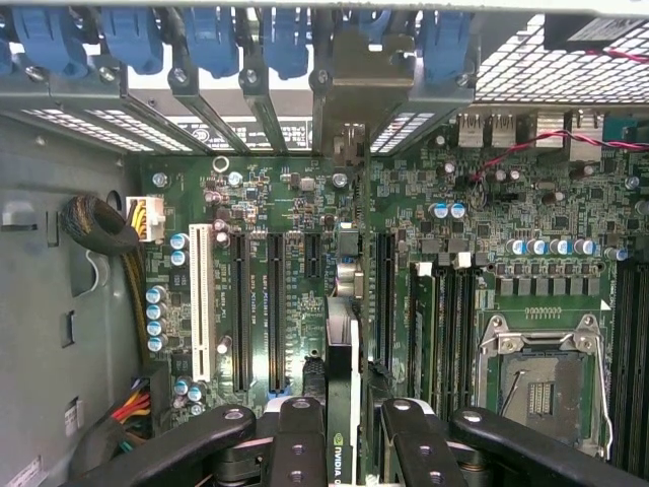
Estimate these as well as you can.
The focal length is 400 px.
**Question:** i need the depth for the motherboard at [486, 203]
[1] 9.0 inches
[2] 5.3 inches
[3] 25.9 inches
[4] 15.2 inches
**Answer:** 1

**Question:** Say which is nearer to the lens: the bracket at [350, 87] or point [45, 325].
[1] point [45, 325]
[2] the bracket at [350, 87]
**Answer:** 2

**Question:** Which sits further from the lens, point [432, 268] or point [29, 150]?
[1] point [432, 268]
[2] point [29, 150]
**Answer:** 1

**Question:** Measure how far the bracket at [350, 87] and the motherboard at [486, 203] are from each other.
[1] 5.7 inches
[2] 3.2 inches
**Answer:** 1

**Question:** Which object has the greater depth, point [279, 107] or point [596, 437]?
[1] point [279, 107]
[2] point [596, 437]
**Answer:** 2

